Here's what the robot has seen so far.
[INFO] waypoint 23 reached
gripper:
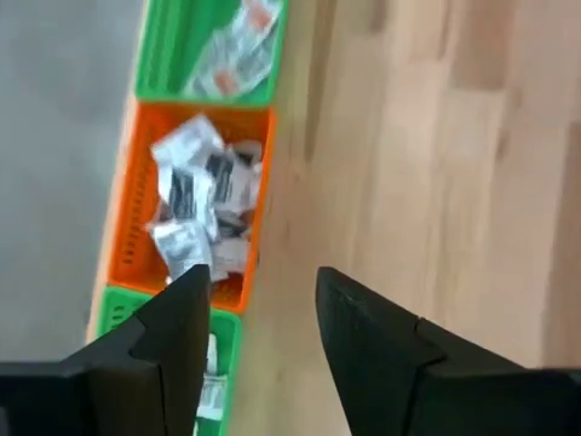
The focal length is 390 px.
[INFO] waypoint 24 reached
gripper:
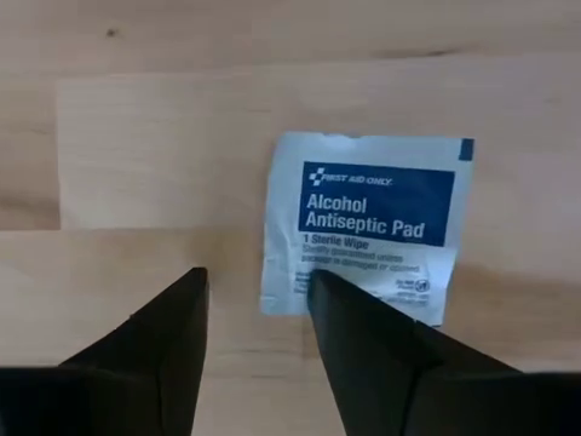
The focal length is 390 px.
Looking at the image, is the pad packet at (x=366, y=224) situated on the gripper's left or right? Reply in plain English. Going by the photo, right.
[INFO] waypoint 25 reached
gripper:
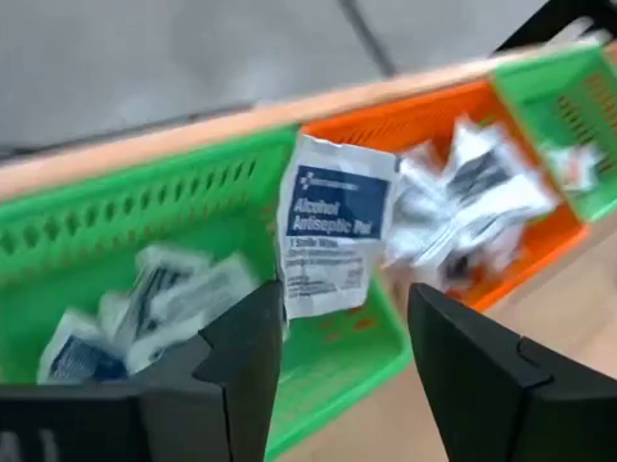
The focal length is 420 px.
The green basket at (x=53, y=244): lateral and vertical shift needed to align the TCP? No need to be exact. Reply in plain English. Shift 4 inches to the left and 0 inches up.
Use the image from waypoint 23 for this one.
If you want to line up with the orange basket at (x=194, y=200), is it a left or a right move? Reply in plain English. Left, I think.
